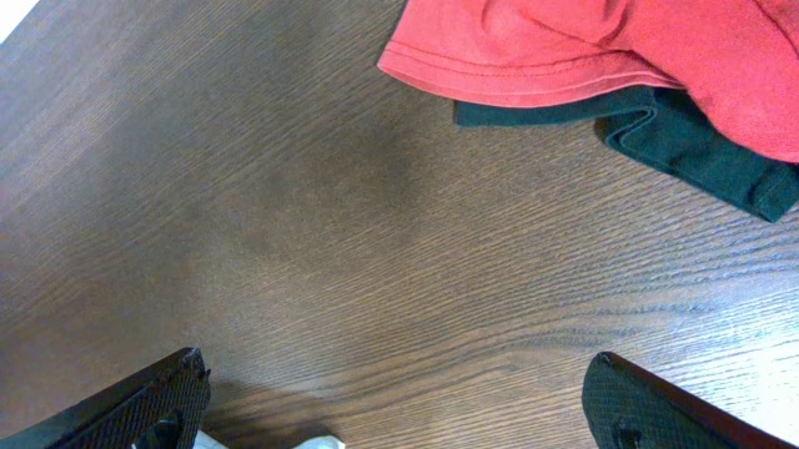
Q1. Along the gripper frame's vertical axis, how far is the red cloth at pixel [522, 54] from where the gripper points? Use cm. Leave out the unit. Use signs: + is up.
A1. 6.4

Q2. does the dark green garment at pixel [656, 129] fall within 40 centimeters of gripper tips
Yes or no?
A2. Yes.

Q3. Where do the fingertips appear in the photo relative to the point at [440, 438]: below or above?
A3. Above.

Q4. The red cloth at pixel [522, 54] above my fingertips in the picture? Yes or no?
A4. Yes.

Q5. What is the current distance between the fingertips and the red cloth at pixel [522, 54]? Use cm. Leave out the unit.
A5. 17.9

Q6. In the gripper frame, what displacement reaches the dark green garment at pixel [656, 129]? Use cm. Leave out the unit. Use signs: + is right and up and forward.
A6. 12.1, 3.3, 11.8

